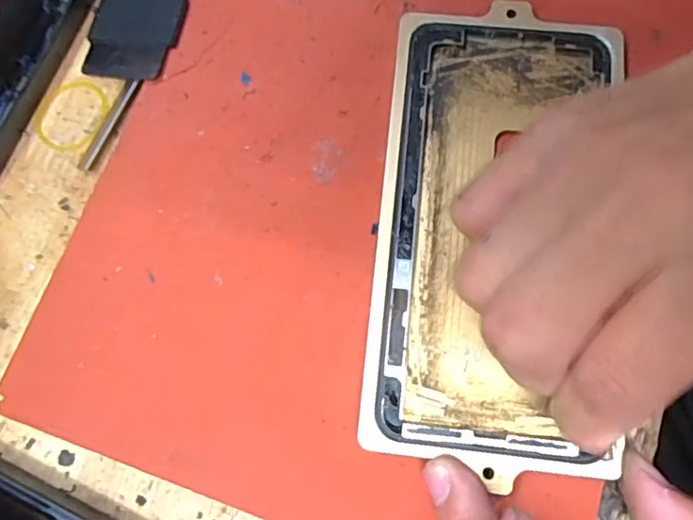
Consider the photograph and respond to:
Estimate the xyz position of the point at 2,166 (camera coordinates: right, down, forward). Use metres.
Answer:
(-0.135, -0.037, 0.223)

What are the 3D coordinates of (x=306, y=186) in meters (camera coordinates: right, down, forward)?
(-0.015, -0.028, 0.215)

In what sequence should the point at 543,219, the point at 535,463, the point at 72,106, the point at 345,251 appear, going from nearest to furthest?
the point at 543,219
the point at 535,463
the point at 345,251
the point at 72,106

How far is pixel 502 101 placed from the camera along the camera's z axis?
0.218 meters

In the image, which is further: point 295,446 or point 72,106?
point 72,106

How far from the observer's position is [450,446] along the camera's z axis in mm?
185

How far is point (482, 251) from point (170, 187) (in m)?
0.120

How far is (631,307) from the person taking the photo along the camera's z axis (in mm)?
137

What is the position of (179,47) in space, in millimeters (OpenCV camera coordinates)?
(-67, -85, 229)

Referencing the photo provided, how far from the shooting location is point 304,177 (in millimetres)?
216

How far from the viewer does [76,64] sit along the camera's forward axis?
232 mm

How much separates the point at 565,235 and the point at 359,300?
81 millimetres

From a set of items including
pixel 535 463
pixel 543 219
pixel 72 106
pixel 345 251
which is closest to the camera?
pixel 543 219

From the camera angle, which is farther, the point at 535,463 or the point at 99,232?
the point at 99,232

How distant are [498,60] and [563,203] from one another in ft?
0.317

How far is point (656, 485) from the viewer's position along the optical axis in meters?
0.172

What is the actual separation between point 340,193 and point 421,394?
79 mm

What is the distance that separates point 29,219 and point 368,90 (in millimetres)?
140

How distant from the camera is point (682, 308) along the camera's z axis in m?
0.130

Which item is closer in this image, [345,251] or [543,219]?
[543,219]

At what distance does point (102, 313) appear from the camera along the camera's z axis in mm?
204

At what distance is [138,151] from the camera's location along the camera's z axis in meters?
0.219

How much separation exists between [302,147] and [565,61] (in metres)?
0.107
